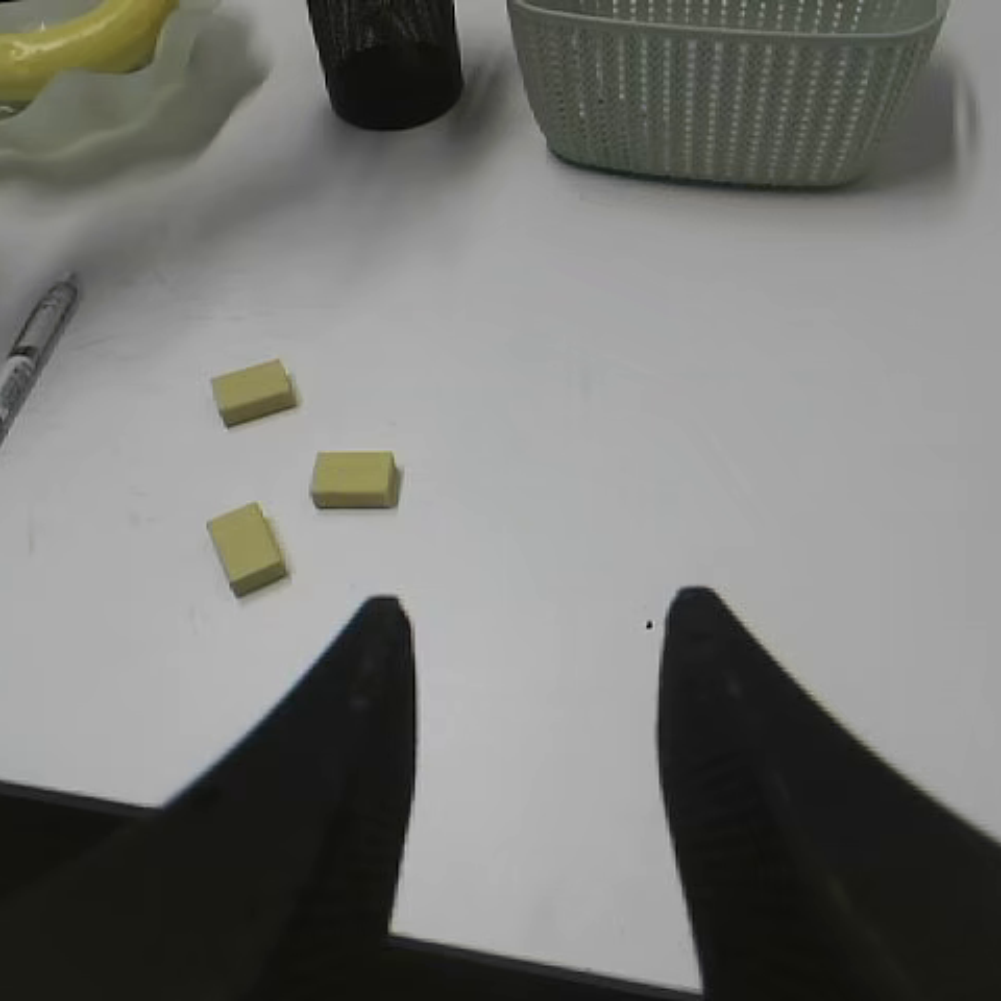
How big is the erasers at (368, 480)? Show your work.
True size: about 3.4 cm
Edge pixels: (311, 480), (399, 480)
Size in the image = 399 - 311 = 88 px
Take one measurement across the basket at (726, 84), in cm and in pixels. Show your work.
True size: about 17.5 cm
Edge pixels: (526, 93), (908, 93)
Size in the image = 908 - 526 = 382 px
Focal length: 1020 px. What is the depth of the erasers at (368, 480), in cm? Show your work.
Distance = focal length * true size / size in the image = 1020 * 3.4 / 88 = 39.4 cm
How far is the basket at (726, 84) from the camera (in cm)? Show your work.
Distance = focal length * true size / size in the image = 1020 * 17.5 / 382 = 46.7 cm
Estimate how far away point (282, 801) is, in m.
0.077
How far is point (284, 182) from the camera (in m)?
0.533
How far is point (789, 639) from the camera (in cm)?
35.8
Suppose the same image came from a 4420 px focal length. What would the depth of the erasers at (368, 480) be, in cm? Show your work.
Distance = focal length * true size / size in the image = 4420 * 3.4 / 88 = 170.8 cm
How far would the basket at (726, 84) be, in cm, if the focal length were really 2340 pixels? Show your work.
Distance = focal length * true size / size in the image = 2340 * 17.5 / 382 = 107.2 cm
